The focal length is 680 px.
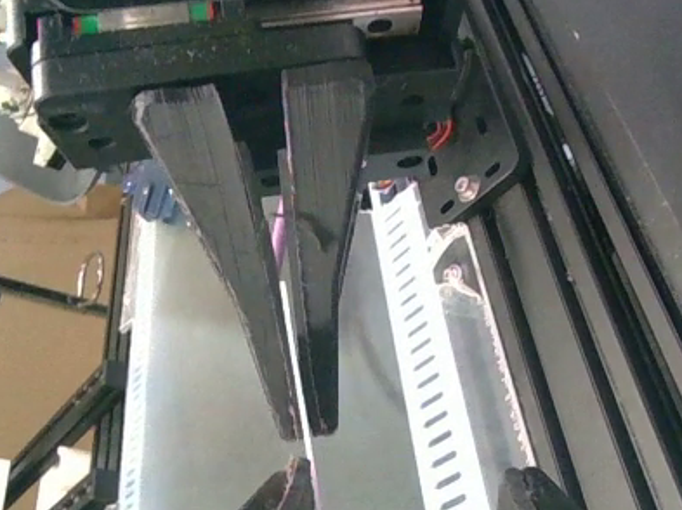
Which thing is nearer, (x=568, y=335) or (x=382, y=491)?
(x=568, y=335)

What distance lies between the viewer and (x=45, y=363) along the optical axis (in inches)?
101.39

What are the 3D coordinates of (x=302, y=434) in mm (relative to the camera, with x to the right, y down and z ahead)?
(-8, 38, 146)

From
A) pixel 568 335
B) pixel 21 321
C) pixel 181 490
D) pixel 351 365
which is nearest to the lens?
pixel 568 335

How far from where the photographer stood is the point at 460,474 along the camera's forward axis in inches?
12.93

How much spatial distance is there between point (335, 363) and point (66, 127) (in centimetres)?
7.9

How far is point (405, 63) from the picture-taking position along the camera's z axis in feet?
0.546

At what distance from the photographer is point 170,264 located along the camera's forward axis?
73.2 centimetres

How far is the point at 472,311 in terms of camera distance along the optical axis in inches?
13.92

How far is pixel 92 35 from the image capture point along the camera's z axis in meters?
0.144

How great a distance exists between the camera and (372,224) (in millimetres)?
454

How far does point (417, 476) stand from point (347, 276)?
0.151 m

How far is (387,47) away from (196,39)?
4.7 centimetres

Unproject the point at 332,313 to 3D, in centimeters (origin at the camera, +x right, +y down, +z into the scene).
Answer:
(-0.2, 1.2, 14.5)

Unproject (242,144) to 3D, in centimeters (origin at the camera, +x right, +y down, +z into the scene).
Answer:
(-2.0, -2.3, 14.2)

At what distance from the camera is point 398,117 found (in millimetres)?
186

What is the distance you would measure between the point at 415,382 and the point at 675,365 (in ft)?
0.481

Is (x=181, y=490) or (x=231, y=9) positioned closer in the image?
(x=231, y=9)

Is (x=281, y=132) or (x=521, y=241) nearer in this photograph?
(x=281, y=132)

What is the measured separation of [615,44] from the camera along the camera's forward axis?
342 mm

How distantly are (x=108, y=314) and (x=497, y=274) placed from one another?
2.049 feet

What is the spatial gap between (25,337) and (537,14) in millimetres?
2546

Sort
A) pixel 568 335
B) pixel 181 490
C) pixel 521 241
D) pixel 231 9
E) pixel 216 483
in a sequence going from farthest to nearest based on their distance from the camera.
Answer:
pixel 181 490, pixel 216 483, pixel 521 241, pixel 568 335, pixel 231 9
